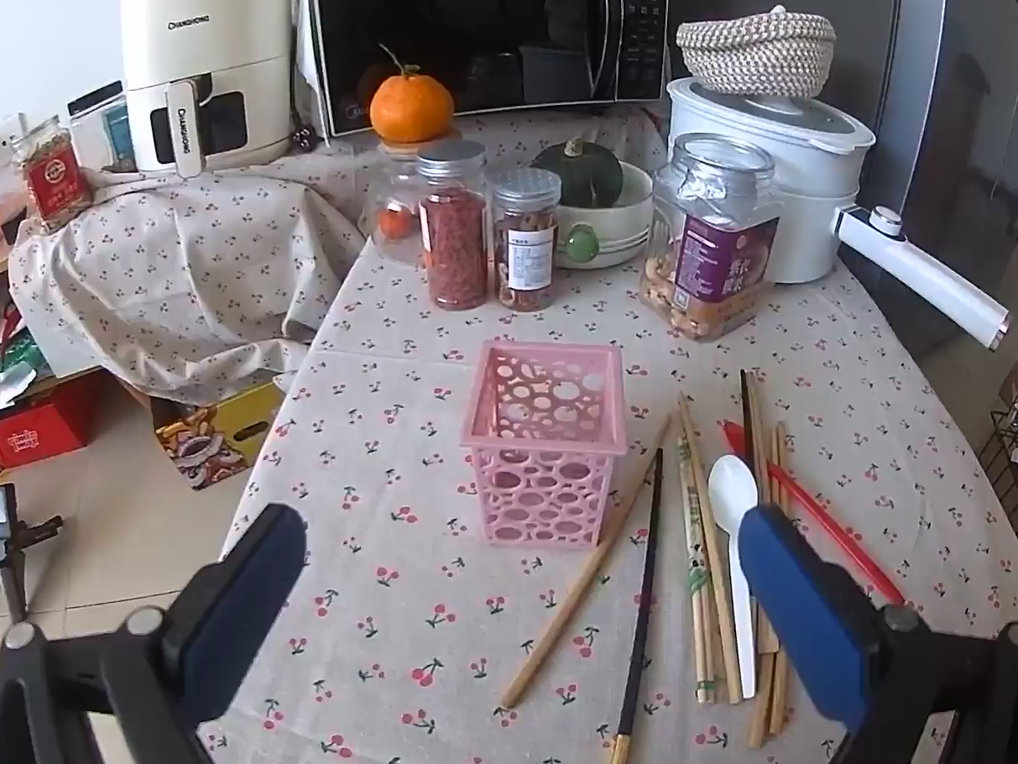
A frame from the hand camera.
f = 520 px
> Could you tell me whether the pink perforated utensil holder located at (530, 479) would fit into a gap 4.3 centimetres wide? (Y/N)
N
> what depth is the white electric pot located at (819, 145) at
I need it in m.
approx. 0.368 metres
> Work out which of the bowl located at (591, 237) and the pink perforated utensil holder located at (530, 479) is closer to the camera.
the pink perforated utensil holder
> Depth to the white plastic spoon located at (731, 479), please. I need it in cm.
approx. 30.9 centimetres
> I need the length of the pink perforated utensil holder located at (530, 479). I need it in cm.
approx. 11.4 centimetres
